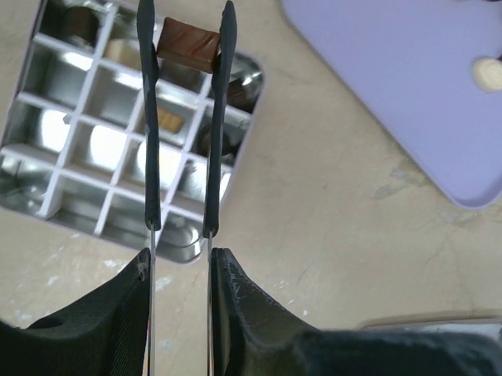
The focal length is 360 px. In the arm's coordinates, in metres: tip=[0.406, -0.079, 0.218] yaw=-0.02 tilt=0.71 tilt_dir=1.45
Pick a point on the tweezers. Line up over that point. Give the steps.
Tweezers: pixel (212, 210)
Where the gripper would land: (182, 202)
Error right in the image ~ 0.009 m
Error up in the image ~ 0.018 m, ignoring height (the point only appears below the landing spot because of the viewpoint)
Image right, in the arm's axes = (cos(yaw), sin(yaw)) = (cos(-0.02), sin(-0.02)) = (1.000, -0.020)
Image up, in the arm's axes = (-sin(yaw), cos(yaw)) = (0.020, 1.000)
Move = error right * image right + error up * image up = 0.009 * (1.000, -0.020) + 0.018 * (0.020, 1.000) = (0.009, 0.018) m
Goal = tip + move = (0.406, -0.079) + (0.009, 0.018) = (0.415, -0.061) m
Length of the move = sqrt(0.009**2 + 0.018**2) = 0.02012 m
Lined up before moving (within 0.02 m)? 0.02012 >= 0.02, so no
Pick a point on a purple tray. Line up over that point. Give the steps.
Purple tray: pixel (402, 41)
Where the gripper would land: (182, 202)
Error right in the image ~ 0.211 m
Error up in the image ~ 0.147 m
Image right, in the arm's axes = (cos(yaw), sin(yaw)) = (cos(-0.02), sin(-0.02)) = (1.000, -0.020)
Image up, in the arm's axes = (-sin(yaw), cos(yaw)) = (0.020, 1.000)
Move = error right * image right + error up * image up = 0.211 * (1.000, -0.020) + 0.147 * (0.020, 1.000) = (0.214, 0.143) m
Goal = tip + move = (0.406, -0.079) + (0.214, 0.143) = (0.620, 0.064) m
Length of the move = sqrt(0.214**2 + 0.143**2) = 0.257 m
Lined up before moving (within 0.02 m)? 0.257 >= 0.02, so no
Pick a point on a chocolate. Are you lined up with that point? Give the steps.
Chocolate: pixel (187, 46)
Where the gripper would land: (182, 202)
Error right in the image ~ -0.001 m
Error up in the image ~ 0.088 m
Image right, in the arm's axes = (cos(yaw), sin(yaw)) = (cos(-0.02), sin(-0.02)) = (1.000, -0.020)
Image up, in the arm's axes = (-sin(yaw), cos(yaw)) = (0.020, 1.000)
Move = error right * image right + error up * image up = -0.001 * (1.000, -0.020) + 0.088 * (0.020, 1.000) = (0.001, 0.088) m
Goal = tip + move = (0.406, -0.079) + (0.001, 0.088) = (0.407, 0.009) m
Length of the move = sqrt(0.001**2 + 0.088**2) = 0.088 m
Lined up (within 0.02 m)? 0.088 >= 0.02, so no
